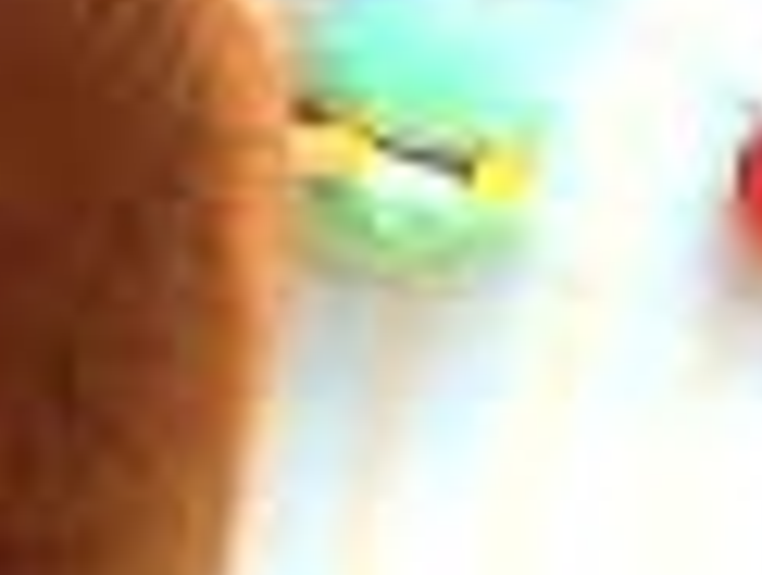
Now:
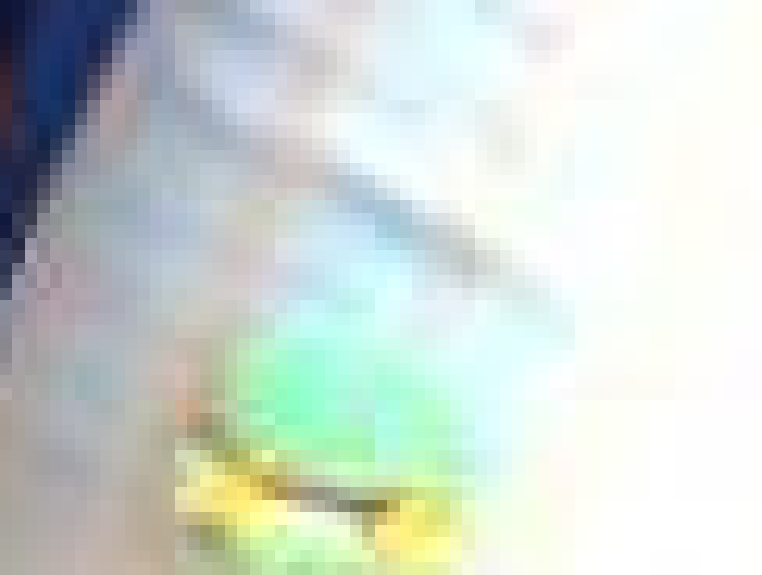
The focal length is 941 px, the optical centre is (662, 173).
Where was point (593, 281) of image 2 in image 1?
out of view
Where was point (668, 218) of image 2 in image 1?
out of view
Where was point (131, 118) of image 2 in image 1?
out of view
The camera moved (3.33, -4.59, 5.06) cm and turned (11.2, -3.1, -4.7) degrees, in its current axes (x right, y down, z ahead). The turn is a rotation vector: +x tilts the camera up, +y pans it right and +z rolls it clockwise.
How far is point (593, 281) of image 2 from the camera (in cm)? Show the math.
In image 1: out of view, so can't triangulate
Depth by eye: about 32.2 cm
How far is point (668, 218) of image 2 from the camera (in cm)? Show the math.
In image 1: out of view, so can't triangulate
Depth by eye: about 33.3 cm
